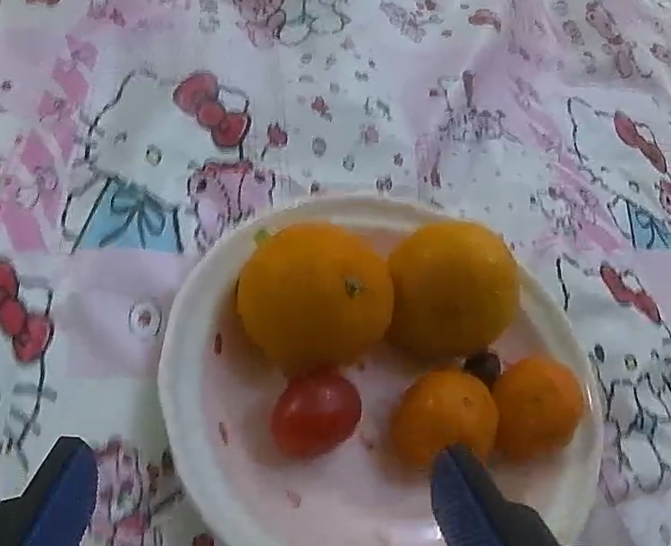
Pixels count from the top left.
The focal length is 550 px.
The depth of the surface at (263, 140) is 0.287 m.
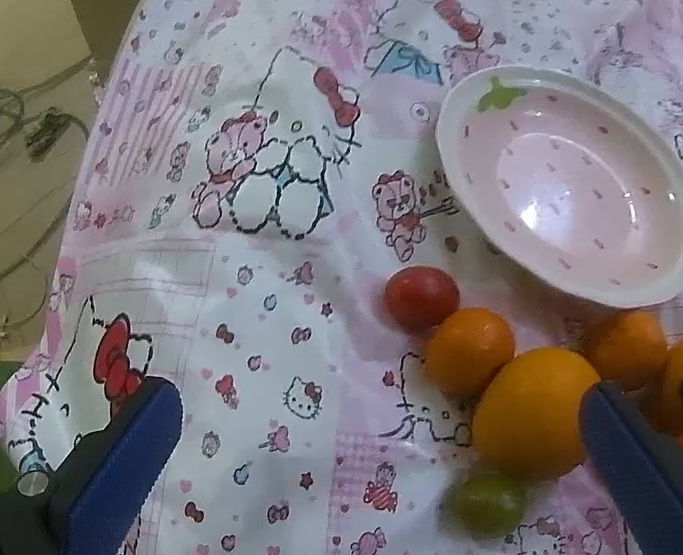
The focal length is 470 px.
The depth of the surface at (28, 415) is 0.216 m.
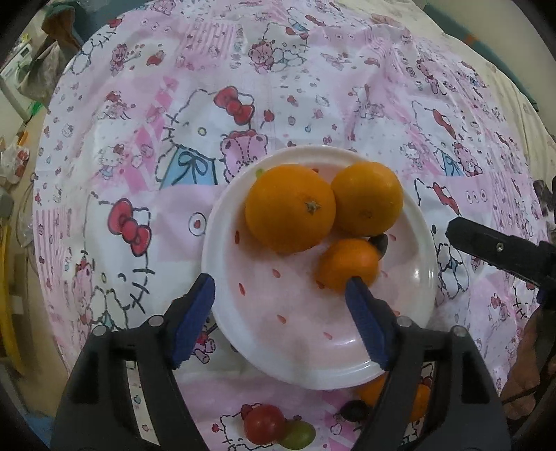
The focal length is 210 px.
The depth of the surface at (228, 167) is 0.175 m.
